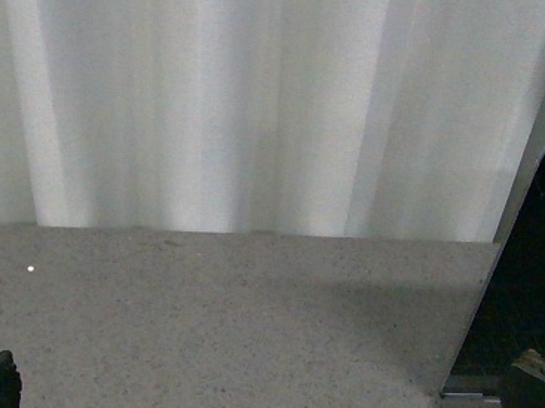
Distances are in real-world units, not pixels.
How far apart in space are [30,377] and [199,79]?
0.987 feet

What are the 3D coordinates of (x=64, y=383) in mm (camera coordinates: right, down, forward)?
(-154, 133, 417)

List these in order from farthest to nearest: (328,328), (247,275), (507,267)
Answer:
(247,275) → (328,328) → (507,267)

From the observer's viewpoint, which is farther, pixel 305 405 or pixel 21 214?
pixel 21 214

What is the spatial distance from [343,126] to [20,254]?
344 mm

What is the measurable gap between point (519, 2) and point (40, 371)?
0.51 metres

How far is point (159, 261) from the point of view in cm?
58.2

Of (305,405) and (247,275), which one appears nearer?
(305,405)

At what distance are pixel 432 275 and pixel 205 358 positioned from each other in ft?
0.87

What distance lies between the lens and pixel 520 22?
56.5 centimetres

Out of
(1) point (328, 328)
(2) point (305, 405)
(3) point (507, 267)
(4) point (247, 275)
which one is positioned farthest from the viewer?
(4) point (247, 275)

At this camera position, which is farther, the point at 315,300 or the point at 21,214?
the point at 21,214

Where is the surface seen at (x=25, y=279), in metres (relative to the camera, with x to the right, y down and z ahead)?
(-0.231, 0.070, 0.531)

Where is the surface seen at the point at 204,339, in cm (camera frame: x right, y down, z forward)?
(-5.7, 11.2, 48.1)

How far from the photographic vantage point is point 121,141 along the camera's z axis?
607 millimetres

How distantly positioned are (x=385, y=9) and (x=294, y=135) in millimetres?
144

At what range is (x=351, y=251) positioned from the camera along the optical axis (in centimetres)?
63.9

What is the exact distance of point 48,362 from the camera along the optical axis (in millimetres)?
434

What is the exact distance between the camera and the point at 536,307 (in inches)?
15.50

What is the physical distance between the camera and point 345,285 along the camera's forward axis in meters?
0.58

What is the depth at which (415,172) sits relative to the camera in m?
0.66

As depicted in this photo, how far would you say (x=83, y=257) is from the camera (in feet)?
1.89

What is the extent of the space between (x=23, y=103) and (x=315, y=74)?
0.917ft
